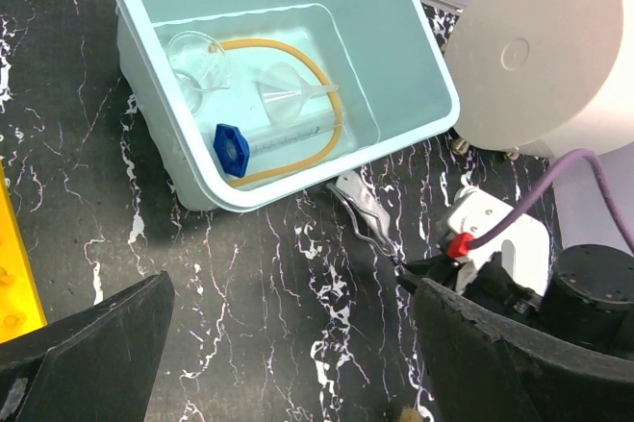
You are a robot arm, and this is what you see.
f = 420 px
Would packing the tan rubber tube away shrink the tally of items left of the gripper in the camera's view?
Yes.
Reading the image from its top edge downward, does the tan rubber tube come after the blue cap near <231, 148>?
No.
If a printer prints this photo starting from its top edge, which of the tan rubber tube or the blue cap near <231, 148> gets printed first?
The tan rubber tube.
